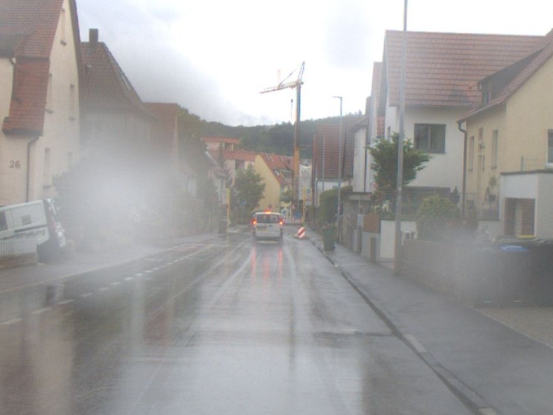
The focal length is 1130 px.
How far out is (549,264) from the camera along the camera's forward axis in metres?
18.8

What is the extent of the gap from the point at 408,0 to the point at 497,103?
11.2 metres

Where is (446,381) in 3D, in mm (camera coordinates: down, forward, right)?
(1573, 10805, 1614)

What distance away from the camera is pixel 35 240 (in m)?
31.7

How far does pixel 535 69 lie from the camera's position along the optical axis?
40657 mm

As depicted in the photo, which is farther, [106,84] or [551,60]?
[106,84]

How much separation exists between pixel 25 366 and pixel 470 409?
3481cm

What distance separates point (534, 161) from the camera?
134 ft

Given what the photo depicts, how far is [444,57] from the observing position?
57074 mm

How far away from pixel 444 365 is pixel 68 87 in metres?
37.9

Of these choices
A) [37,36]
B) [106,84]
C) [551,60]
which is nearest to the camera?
[551,60]

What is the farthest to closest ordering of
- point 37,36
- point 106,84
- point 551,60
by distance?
point 106,84
point 37,36
point 551,60

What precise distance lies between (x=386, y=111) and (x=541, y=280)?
142 ft

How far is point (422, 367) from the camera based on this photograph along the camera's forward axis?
39.2 feet

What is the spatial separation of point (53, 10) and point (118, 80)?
22629 mm

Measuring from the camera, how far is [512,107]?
40878 millimetres

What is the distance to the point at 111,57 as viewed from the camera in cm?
6899

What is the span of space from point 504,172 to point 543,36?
44.4 ft

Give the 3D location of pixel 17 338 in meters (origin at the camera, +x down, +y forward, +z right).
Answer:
(4.66, 42.00, -9.64)

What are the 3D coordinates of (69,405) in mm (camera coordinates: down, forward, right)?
(1462, 8769, -1607)

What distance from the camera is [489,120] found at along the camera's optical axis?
44770mm

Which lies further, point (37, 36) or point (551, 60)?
point (37, 36)
